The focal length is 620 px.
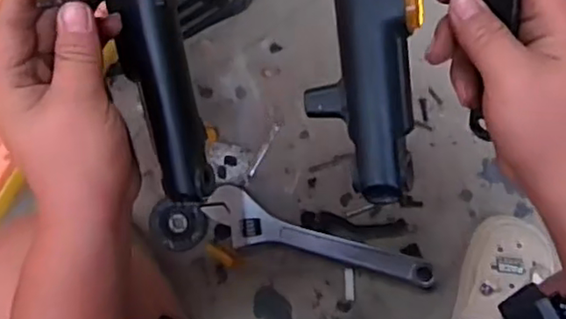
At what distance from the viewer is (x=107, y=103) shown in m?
0.331

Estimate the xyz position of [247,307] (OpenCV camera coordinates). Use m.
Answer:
(-0.054, 0.225, 0.932)

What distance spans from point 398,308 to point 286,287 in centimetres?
16.9

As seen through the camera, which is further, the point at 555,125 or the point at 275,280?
the point at 275,280

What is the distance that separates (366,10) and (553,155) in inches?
5.21

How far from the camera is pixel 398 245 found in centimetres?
92.3

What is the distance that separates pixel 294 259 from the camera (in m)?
0.932

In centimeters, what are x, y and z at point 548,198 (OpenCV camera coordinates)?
(15.0, 2.3, 36.1)

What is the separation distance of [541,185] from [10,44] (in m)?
0.300

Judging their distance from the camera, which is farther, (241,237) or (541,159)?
(241,237)

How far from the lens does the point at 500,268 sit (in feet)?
2.768

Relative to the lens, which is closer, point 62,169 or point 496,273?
point 62,169

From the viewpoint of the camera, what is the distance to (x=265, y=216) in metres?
0.923

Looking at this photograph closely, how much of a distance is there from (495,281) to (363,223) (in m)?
0.202

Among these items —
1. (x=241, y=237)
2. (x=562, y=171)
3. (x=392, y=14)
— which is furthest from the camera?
(x=241, y=237)

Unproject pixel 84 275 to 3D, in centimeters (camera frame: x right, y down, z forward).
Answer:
(-11.8, 6.9, 36.0)

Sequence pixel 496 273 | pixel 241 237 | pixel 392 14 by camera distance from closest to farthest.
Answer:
pixel 392 14, pixel 496 273, pixel 241 237

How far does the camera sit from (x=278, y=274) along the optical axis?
0.934 meters

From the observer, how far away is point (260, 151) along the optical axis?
37.83 inches

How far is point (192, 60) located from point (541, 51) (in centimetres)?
68.7

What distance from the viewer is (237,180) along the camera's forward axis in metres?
0.946

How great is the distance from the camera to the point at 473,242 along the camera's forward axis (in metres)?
0.912

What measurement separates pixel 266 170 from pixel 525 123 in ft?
2.067
